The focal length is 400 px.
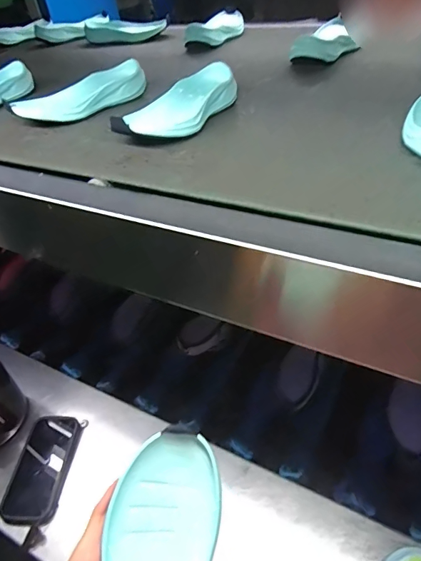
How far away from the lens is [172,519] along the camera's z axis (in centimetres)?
30.0

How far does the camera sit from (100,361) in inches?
33.30

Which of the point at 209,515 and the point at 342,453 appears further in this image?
the point at 342,453

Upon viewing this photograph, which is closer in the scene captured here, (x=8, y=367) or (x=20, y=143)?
(x=20, y=143)

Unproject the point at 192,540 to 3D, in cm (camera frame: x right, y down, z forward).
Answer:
(-1.3, 19.0, 29.1)

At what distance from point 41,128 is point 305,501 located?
626 millimetres

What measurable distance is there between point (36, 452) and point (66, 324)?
35.3 centimetres

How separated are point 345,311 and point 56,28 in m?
1.00

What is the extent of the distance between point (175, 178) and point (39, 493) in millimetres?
508

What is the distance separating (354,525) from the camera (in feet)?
1.71

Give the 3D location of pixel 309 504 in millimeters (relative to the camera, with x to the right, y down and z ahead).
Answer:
(135, 306, 545)

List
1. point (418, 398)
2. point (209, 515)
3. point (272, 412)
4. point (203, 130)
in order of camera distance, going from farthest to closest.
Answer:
point (272, 412) → point (418, 398) → point (203, 130) → point (209, 515)

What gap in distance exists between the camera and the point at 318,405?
68.9cm

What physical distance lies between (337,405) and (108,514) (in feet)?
1.56

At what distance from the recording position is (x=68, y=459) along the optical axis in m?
0.63

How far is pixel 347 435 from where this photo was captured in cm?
65.5

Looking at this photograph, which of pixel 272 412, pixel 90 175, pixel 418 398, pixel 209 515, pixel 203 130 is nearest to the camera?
pixel 209 515

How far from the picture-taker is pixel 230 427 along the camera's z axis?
71.7 centimetres

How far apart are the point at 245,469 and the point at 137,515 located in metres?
0.32

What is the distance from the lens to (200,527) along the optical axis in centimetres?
29.5

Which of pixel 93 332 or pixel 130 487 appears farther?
pixel 93 332

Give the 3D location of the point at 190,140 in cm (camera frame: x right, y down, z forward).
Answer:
(-2.4, -16.2, 46.4)

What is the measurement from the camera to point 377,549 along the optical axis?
500 millimetres
